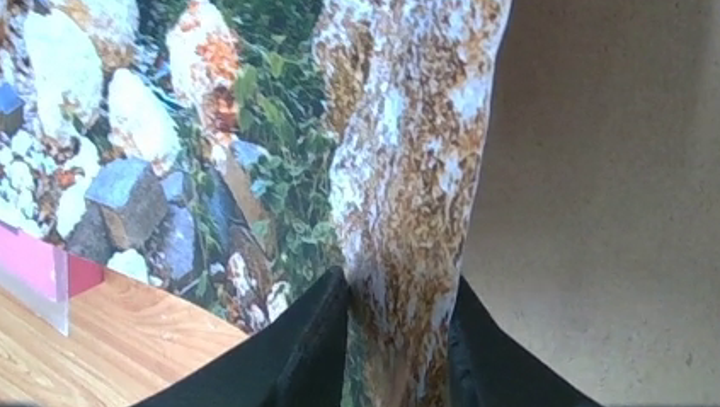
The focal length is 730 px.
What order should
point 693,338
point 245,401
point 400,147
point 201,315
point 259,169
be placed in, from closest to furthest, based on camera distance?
point 245,401, point 400,147, point 693,338, point 259,169, point 201,315

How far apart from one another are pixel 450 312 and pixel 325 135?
0.062 metres

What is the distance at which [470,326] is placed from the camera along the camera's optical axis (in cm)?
10.8

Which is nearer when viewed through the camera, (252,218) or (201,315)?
(252,218)

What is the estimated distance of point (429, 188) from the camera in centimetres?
11.6

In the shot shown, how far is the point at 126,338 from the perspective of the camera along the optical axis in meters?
0.295

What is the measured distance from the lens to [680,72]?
13.4 cm

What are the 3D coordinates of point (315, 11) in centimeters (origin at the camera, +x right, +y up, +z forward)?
(-0.9, 4.1, 15.7)

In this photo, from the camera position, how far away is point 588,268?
158mm

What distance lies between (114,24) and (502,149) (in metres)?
0.109

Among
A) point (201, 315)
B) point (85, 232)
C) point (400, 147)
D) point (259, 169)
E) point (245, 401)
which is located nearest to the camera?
point (245, 401)

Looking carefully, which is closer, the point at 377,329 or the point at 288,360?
the point at 288,360

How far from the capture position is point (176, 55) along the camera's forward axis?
7.41 inches

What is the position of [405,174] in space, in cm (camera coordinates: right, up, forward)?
(0.8, 0.5, 12.1)

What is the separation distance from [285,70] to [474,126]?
0.233ft

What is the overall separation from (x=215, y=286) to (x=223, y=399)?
0.120 meters

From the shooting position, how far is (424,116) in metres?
0.117

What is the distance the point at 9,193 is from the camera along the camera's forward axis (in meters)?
0.259

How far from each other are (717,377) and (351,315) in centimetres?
7.9

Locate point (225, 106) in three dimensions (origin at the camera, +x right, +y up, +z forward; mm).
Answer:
(-33, 24, 183)

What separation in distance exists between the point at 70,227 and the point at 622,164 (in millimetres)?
174

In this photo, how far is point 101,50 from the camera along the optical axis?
20.5 cm
